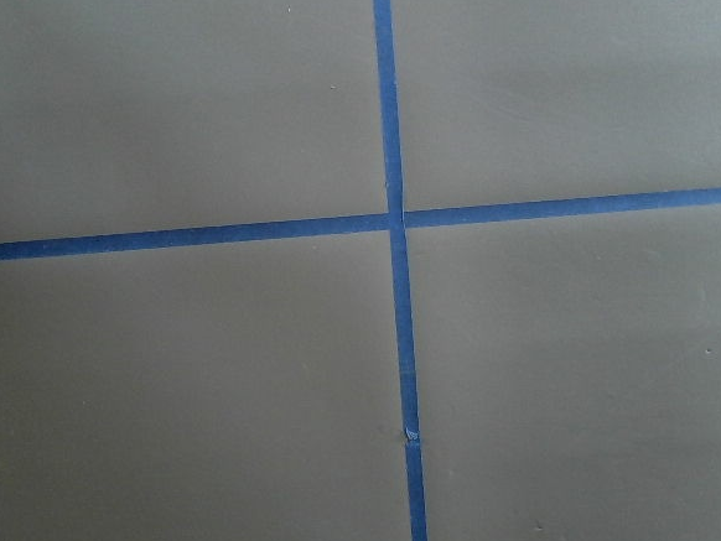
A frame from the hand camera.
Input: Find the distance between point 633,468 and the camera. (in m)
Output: Roughly 0.366 m.
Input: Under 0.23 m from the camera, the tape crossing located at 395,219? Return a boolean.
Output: False
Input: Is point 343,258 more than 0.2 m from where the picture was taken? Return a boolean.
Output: True
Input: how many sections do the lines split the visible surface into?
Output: the lines split it into four sections.
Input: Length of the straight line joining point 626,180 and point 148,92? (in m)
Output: Roughly 0.294 m.
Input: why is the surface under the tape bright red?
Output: it's not red, it's grey.
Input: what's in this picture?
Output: it shows strips of blue tape crossing each other on a plain grey surface.
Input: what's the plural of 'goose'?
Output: it's 'geese'.
